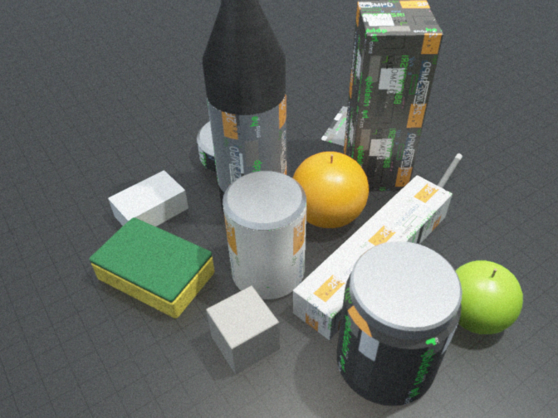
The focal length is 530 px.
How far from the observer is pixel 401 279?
1.267 feet

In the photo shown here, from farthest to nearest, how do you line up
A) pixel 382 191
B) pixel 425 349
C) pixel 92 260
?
pixel 382 191
pixel 92 260
pixel 425 349

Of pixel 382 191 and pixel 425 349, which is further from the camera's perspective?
pixel 382 191

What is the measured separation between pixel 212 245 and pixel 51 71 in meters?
0.451

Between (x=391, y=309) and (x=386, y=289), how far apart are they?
0.059 ft

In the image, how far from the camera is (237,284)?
20.55 inches

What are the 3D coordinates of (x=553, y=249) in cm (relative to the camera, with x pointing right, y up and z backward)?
(29.6, -4.3, -55.7)

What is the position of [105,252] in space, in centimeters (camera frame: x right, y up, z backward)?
(-17.0, -4.3, -52.2)

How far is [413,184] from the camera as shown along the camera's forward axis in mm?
576

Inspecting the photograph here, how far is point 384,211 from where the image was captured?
54.7 centimetres

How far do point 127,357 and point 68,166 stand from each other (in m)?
0.292

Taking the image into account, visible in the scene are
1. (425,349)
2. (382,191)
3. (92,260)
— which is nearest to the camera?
(425,349)

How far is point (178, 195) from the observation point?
587mm

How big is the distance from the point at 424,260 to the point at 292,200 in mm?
126

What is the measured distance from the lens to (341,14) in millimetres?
950

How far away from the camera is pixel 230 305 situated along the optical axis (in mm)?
460

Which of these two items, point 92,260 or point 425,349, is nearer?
point 425,349

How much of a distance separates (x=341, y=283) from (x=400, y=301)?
0.378 feet

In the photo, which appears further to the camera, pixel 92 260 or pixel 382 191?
pixel 382 191

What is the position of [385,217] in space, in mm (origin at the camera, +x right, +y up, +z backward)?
(111, -9, -541)

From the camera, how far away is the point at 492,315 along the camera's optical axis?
1.468ft

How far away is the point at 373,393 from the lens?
427 mm

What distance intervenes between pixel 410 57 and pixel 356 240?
184 mm
